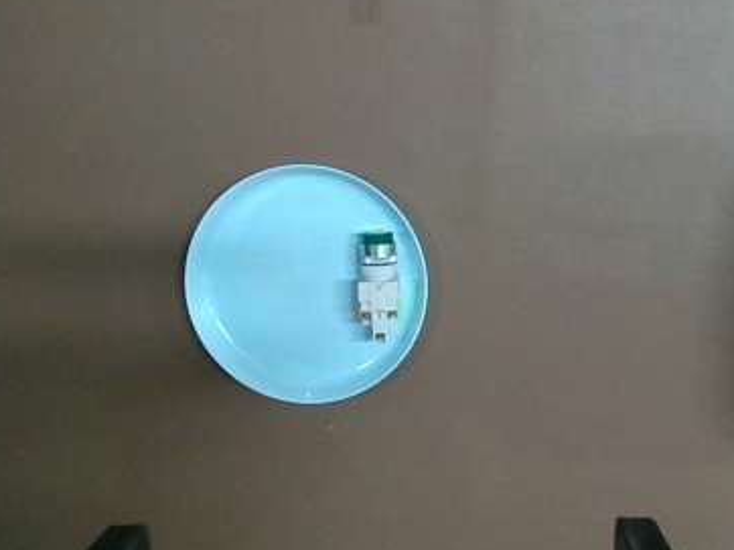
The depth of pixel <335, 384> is 624mm.
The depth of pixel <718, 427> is 609mm.
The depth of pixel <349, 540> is 661mm.
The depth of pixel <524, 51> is 569mm.
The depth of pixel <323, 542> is 664mm.
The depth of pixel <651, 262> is 590mm.
